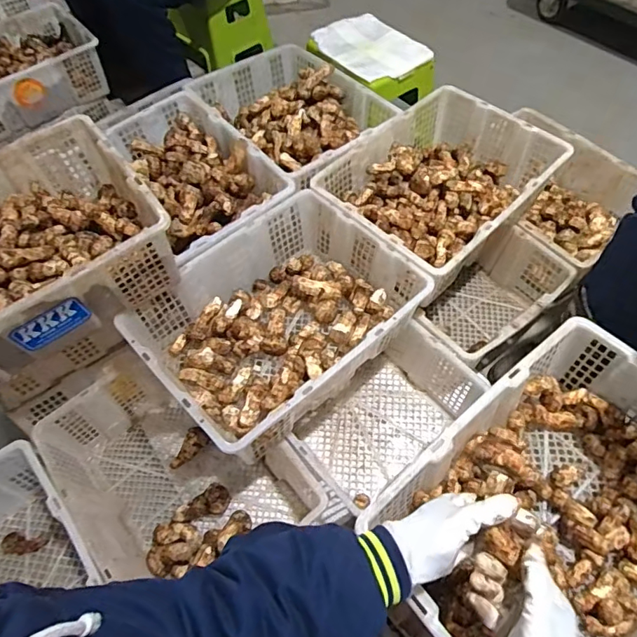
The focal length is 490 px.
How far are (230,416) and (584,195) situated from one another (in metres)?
1.165

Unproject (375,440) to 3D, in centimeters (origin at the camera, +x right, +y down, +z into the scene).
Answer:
(12.4, 26.7, 107.3)

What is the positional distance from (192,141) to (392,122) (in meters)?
0.495

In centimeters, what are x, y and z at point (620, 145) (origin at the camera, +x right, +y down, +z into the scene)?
(105.2, -60.3, 170.7)

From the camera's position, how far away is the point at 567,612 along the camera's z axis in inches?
18.19

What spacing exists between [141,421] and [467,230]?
0.841 meters

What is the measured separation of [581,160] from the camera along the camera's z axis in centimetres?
135.8

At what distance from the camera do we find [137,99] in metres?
1.705

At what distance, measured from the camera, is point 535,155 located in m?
1.142

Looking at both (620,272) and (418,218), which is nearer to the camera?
(620,272)

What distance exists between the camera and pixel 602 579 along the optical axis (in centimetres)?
68.7

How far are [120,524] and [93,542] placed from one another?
0.139 metres

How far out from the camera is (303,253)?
1134 mm

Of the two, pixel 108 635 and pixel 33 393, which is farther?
pixel 33 393

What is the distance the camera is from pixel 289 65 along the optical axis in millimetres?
1427

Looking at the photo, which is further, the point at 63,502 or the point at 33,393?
the point at 33,393

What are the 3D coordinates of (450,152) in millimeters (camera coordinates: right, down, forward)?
(317, -397, 1171)

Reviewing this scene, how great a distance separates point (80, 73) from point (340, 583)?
1.679 metres

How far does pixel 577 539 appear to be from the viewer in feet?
2.338

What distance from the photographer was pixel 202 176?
1.098 metres

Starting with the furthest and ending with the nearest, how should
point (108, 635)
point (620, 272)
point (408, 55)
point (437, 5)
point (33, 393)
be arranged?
point (437, 5) > point (408, 55) > point (33, 393) > point (620, 272) > point (108, 635)

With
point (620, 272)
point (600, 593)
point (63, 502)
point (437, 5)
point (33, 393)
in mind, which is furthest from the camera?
point (437, 5)

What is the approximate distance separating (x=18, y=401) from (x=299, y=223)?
68.1cm
